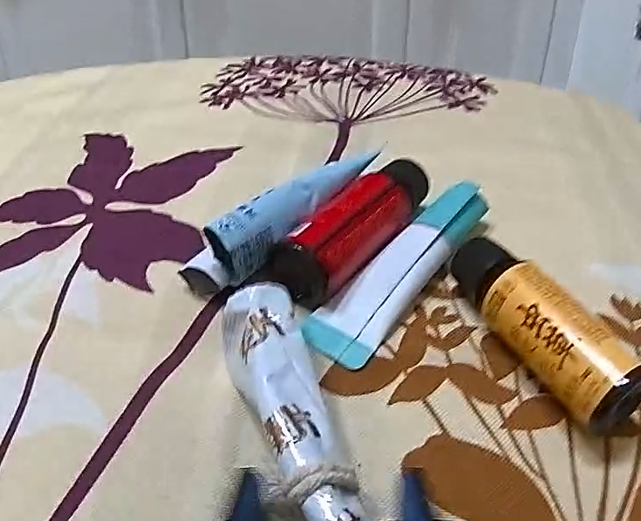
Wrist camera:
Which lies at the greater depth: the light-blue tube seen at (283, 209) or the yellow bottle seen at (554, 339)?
The light-blue tube

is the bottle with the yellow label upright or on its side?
It's lying on its side.

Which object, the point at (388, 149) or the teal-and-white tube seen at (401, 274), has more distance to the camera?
The point at (388, 149)

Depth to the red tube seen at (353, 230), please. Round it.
7 inches

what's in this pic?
Several small tubes, packets and dark-capped bottles lie on a cream cloth with a purple and brown plant print, with gripper tips at the bottom edge.

